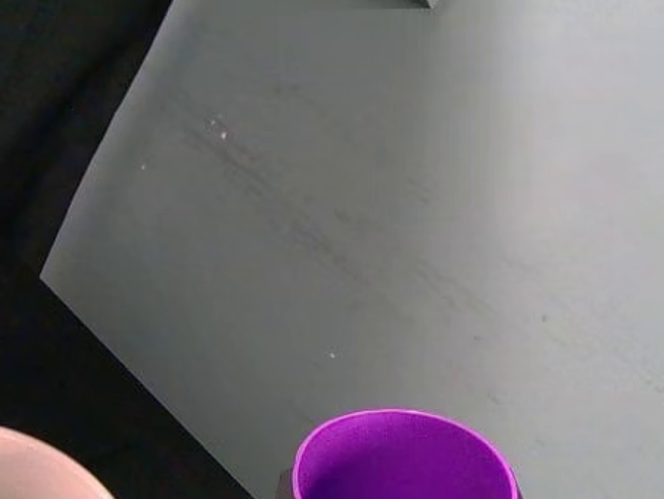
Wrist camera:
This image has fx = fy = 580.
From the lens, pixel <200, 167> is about 86 cm away.
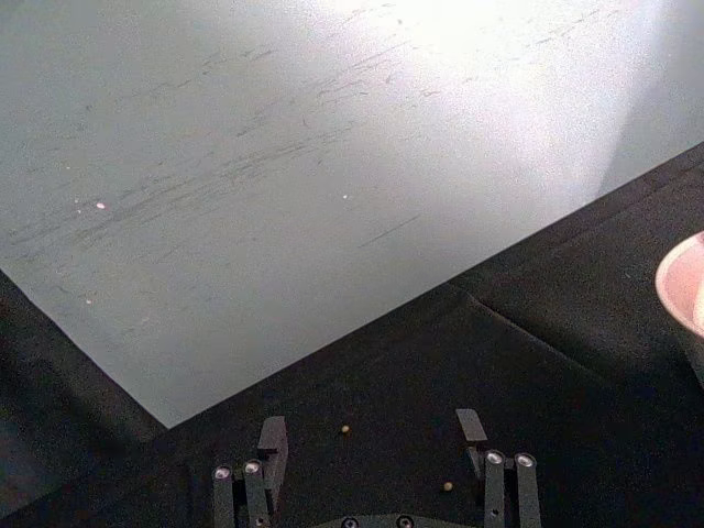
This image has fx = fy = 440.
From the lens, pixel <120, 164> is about 59 cm away.
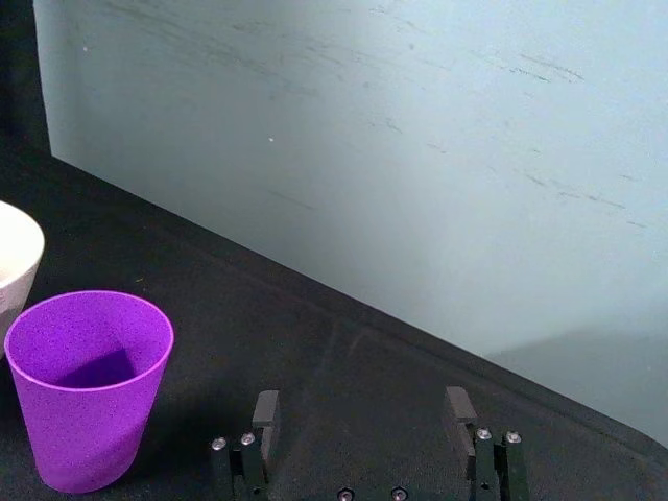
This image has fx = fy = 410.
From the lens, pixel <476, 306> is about 72 cm away.
